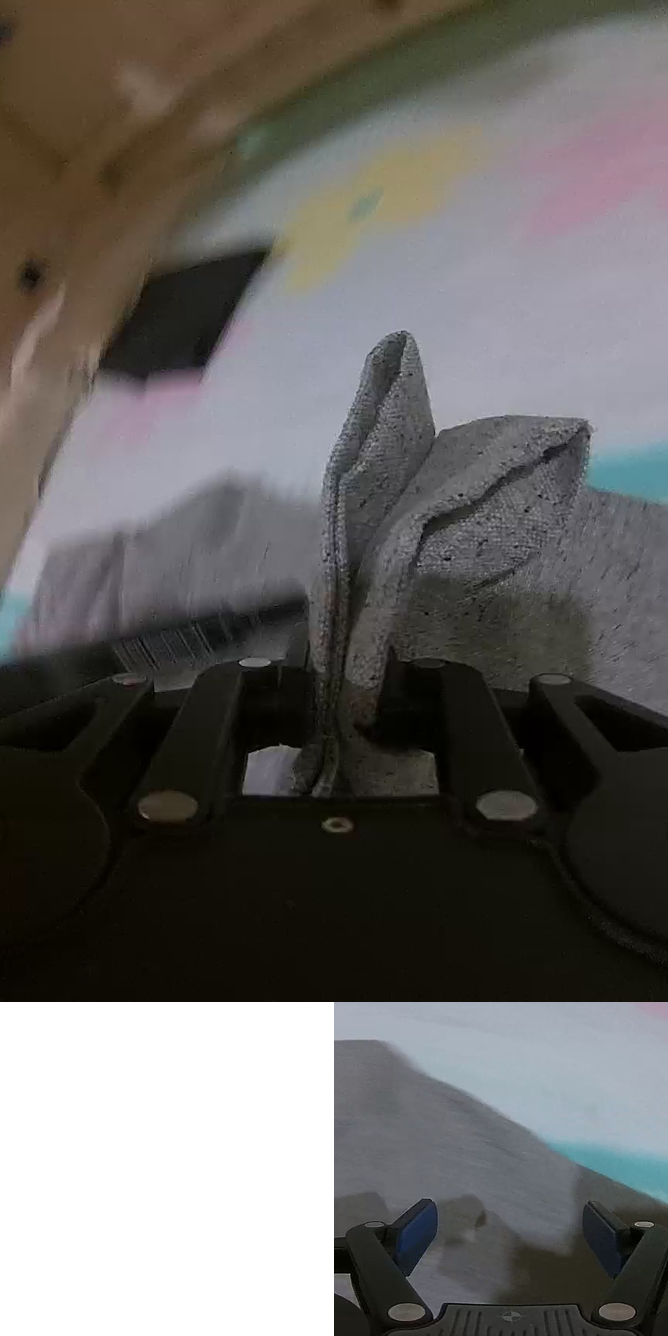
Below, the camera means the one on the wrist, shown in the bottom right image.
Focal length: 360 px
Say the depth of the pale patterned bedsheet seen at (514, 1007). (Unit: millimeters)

Approximately 305 millimetres

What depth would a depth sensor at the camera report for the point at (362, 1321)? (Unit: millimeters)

Approximately 63 millimetres

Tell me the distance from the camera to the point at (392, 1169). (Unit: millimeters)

Approximately 197 millimetres

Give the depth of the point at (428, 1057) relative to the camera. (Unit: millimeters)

Approximately 251 millimetres

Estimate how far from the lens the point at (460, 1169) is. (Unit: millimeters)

Approximately 210 millimetres

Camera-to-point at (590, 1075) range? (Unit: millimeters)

Approximately 291 millimetres

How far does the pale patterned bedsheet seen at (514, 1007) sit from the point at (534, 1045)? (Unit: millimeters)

Approximately 49 millimetres

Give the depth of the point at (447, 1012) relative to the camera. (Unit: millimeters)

Approximately 278 millimetres

